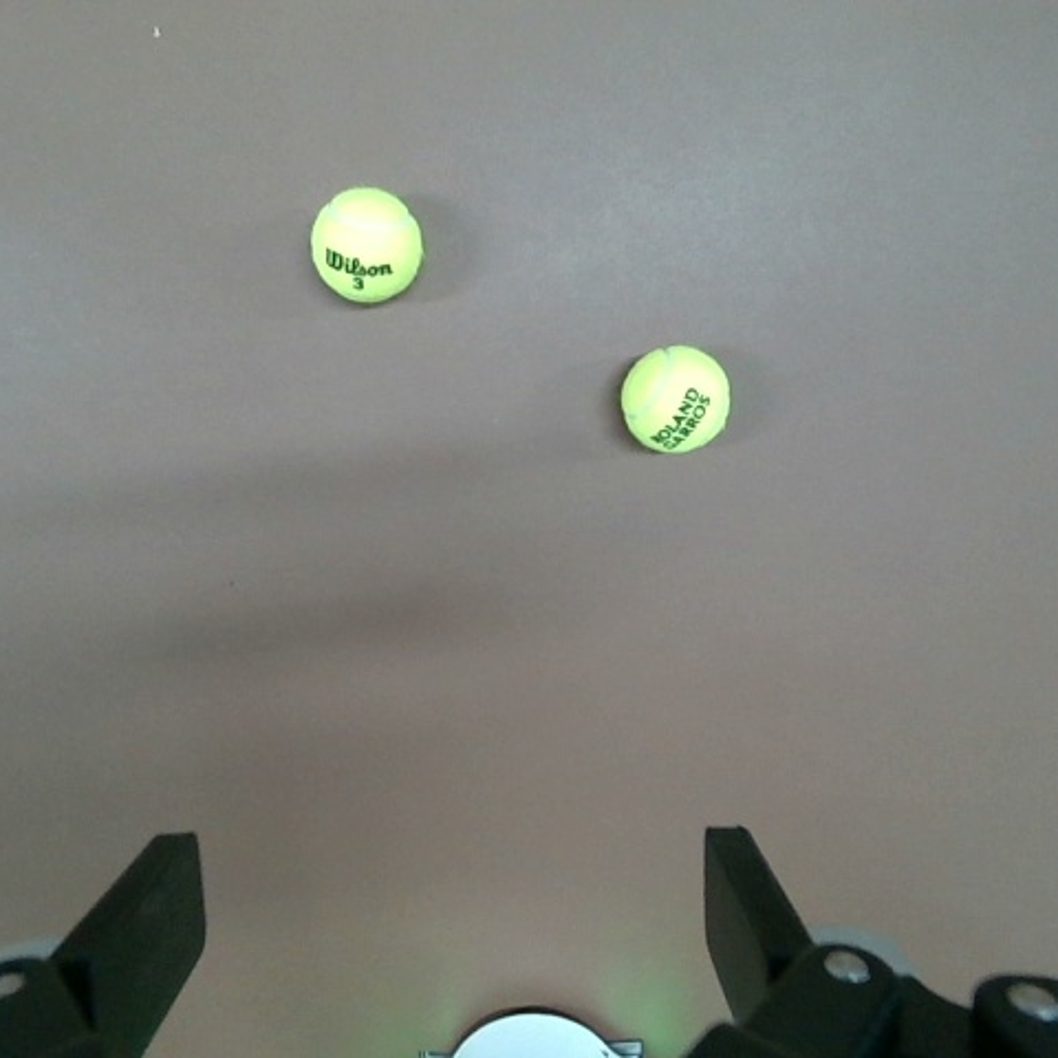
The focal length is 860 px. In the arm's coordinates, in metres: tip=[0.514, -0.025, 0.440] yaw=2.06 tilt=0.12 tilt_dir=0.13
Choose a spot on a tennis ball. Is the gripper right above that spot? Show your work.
Tennis ball: pixel (364, 241)
Going straight down, the gripper lands at: (514, 474)
Gap right in the image ≈ -0.086 m
Gap up in the image ≈ 0.151 m
Image right, in the arm's axes = (cos(yaw), sin(yaw)) = (cos(2.06), sin(2.06)) = (-0.470, 0.883)
Image up, in the arm's axes = (-sin(yaw), cos(yaw)) = (-0.883, -0.470)
Move = gap right * image right + gap up * image up = -0.086 * (-0.470, 0.883) + 0.151 * (-0.883, -0.470) = (-0.093, -0.147) m
New position = tip + move = (0.514, -0.025) + (-0.093, -0.147) = (0.421, -0.172) m
Length of the move = sqrt((-0.093)^2 + (-0.147)^2) = 0.174 m
Lined up (within 0.02 m)? 0.174 >= 0.02, so no
